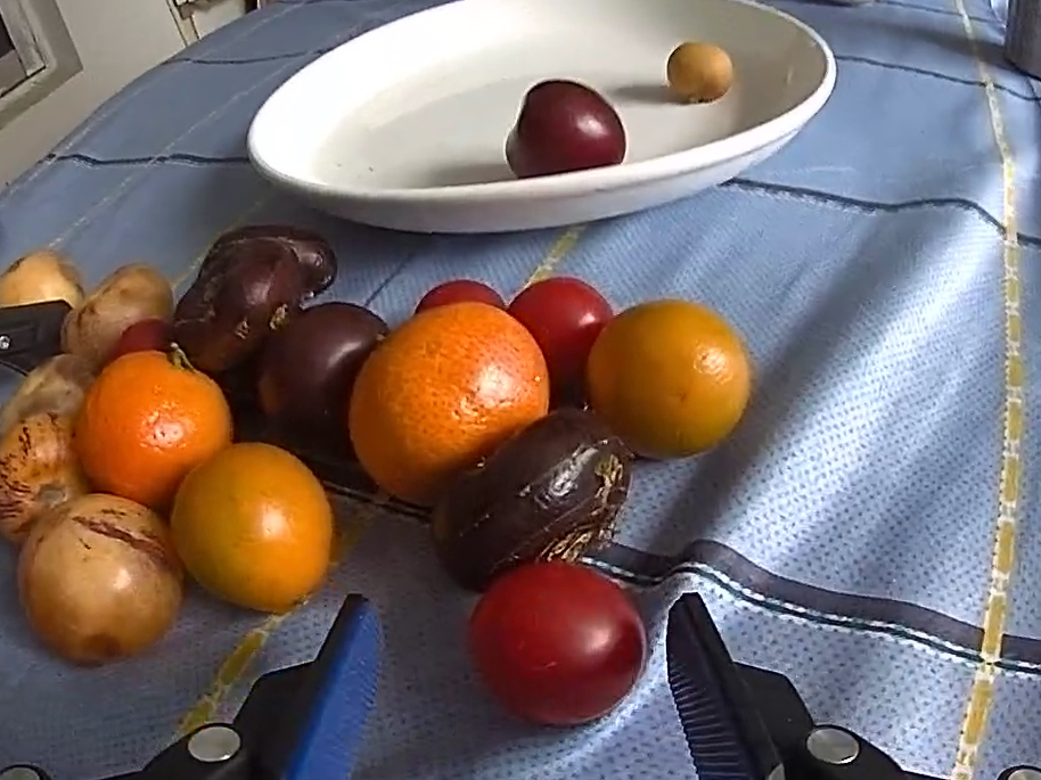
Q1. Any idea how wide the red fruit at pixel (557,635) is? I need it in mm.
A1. Probably around 31 millimeters.

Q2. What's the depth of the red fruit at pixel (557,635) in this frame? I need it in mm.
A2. 116 millimeters, roughly.

